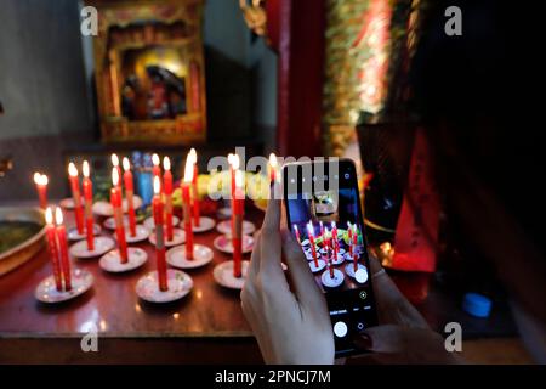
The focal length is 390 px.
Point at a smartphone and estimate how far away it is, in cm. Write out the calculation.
Position in the image: (334, 241)
Edges: (312, 161), (358, 353)
Size in pixels = sqrt((358 - 312)**2 + (353 - 161)**2) = 197 px
Real size ~ 16.3 cm
Depth = focal length * real size / size in pixels = 390 * 16.3 / 197 = 32.3 cm
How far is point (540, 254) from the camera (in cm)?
18.6
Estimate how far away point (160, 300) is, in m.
0.398
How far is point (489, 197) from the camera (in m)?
0.194
